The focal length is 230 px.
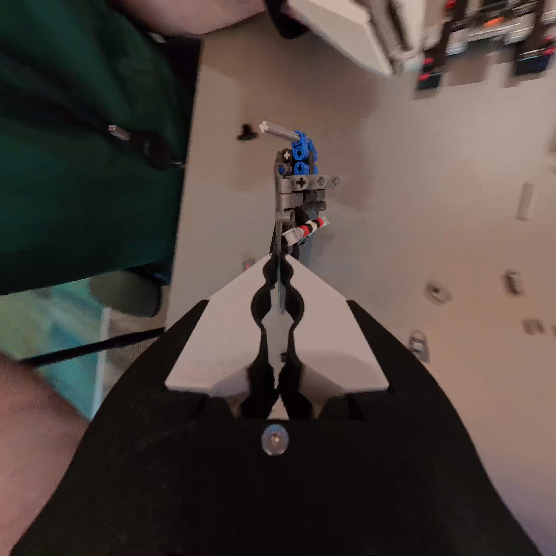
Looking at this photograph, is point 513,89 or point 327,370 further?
point 513,89

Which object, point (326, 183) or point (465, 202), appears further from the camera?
point (465, 202)

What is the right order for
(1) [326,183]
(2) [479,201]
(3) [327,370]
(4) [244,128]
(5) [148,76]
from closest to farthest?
(3) [327,370] < (1) [326,183] < (2) [479,201] < (4) [244,128] < (5) [148,76]

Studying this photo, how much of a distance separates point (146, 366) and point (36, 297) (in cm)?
317.7

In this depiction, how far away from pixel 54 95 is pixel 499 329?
1.358 feet

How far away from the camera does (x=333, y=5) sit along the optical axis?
4.37 inches

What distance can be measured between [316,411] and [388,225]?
178 millimetres

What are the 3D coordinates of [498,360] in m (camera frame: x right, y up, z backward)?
(0.155, -0.058, -0.164)

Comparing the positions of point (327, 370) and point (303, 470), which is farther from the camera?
point (327, 370)

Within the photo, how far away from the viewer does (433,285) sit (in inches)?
7.11

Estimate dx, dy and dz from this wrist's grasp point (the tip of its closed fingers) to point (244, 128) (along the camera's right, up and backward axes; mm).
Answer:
(-36, 145, -97)

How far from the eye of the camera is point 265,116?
24.7 cm

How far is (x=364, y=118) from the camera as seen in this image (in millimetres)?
203

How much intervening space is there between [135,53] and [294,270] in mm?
333

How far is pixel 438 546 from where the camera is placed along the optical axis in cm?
3.7

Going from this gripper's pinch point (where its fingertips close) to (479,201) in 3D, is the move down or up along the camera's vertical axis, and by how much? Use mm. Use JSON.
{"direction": "up", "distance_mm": 41}

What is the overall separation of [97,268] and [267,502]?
14.58 inches

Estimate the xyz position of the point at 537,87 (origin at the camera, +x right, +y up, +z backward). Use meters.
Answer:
(0.172, 0.126, -0.155)

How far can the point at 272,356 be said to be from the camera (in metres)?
0.248

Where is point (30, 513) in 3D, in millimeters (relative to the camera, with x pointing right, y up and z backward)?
(-165, -157, -155)

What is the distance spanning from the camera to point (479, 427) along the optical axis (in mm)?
169

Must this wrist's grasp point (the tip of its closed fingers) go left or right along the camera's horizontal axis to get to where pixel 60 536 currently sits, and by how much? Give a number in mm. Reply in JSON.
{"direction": "left", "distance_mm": 36}

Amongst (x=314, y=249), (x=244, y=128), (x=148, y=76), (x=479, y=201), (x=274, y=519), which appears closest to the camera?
(x=274, y=519)

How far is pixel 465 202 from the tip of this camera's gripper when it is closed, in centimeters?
14.5

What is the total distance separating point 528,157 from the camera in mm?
157

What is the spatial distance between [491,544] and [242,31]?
39.1cm

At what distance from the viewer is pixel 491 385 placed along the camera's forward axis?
0.544ft
